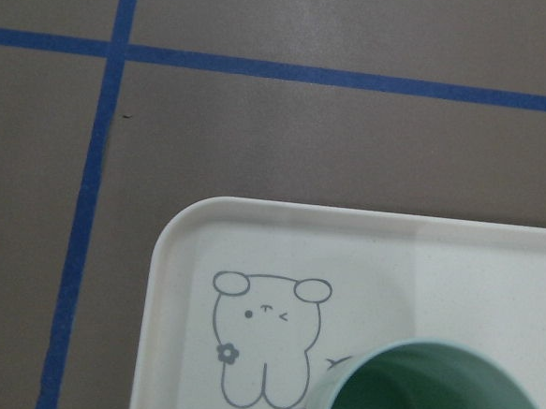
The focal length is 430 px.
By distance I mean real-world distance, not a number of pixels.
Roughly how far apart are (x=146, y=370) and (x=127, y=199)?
85 mm

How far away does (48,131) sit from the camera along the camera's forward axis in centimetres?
23.1

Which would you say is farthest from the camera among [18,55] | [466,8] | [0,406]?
[466,8]

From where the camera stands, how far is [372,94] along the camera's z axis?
0.819 feet

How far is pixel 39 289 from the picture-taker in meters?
0.215

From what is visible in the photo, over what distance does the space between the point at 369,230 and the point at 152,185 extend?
4.63 inches

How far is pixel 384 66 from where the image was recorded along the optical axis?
25.4 centimetres

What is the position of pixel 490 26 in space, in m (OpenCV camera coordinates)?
(0.134, -0.110, 0.265)

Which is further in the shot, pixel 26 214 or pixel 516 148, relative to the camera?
pixel 516 148

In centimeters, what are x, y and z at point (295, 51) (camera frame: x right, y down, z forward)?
(1.3, -9.0, 25.2)

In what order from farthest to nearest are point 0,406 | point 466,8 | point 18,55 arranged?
point 466,8 > point 18,55 > point 0,406

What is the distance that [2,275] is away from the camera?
0.215m

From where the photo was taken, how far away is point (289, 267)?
0.728 feet

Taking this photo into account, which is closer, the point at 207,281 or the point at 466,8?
the point at 207,281

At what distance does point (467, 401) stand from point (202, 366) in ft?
0.395

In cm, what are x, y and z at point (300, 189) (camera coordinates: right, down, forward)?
(1.5, -0.8, 23.5)

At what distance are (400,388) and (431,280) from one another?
56 millimetres

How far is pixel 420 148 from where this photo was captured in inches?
9.64

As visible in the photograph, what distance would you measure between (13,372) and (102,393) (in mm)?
44

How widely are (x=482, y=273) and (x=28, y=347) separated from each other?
0.762ft

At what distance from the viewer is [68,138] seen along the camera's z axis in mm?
231

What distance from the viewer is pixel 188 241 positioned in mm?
220
